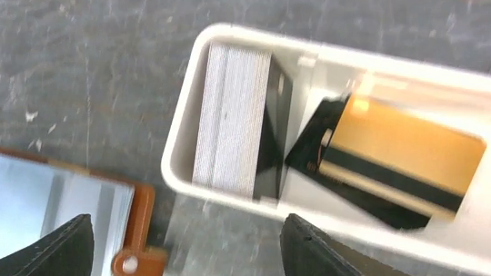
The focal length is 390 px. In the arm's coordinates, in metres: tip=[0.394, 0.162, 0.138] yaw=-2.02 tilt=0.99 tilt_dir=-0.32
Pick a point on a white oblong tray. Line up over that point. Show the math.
White oblong tray: at (178, 140)
Going straight down, the gripper lands at: (223, 218)
Offset right in the picture ≈ -0.019 m
Offset up in the picture ≈ 0.045 m
Picture right, in the arm's axes = (cos(yaw), sin(yaw)) = (cos(-2.02), sin(-2.02)) = (-0.434, -0.901)
Picture up, in the arm's axes = (-sin(yaw), cos(yaw)) = (0.901, -0.434)
Move = offset right × picture right + offset up × picture up = -0.019 × (-0.434, -0.901) + 0.045 × (0.901, -0.434) = (0.049, -0.002) m
Goal = tip + move = (0.394, 0.162) + (0.049, -0.002) = (0.443, 0.160) m
Length of the move = √(0.049² + (-0.002)²) = 0.049 m
Lined up before the move (within 0.02 m)? 0.049 ≥ 0.02, so no
